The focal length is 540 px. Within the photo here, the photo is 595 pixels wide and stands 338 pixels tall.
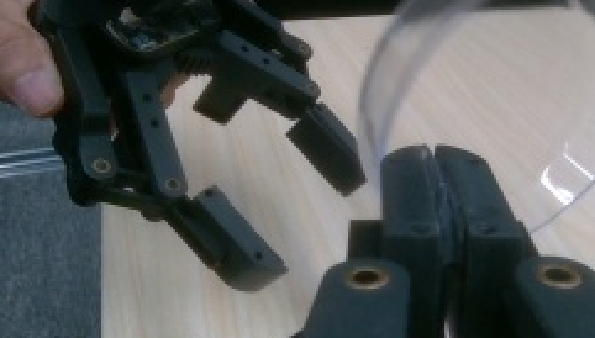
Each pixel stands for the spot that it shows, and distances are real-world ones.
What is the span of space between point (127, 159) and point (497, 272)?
151 mm

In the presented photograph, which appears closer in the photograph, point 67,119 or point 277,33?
point 67,119

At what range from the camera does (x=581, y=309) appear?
0.059 meters

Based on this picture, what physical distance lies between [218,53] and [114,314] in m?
0.129

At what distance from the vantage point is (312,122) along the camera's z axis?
0.236m

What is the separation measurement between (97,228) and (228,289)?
47.12 inches

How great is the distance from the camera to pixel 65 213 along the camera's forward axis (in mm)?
1441

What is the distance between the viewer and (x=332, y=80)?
42.7 cm

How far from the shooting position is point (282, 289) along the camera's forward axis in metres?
0.269

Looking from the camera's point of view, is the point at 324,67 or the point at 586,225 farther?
the point at 324,67

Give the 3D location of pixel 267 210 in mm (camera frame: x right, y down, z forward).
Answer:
(-15, 24, 312)

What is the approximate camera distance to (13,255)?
4.379ft

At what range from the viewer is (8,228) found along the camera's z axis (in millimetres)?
1402

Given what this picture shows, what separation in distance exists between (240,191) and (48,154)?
147.4cm

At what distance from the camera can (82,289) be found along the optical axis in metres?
1.249

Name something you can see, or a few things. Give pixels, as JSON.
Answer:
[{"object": "clear lid", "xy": [529, 85]}]

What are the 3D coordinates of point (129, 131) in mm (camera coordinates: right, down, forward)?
(-57, -13, 197)

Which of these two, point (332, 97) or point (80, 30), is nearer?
point (80, 30)
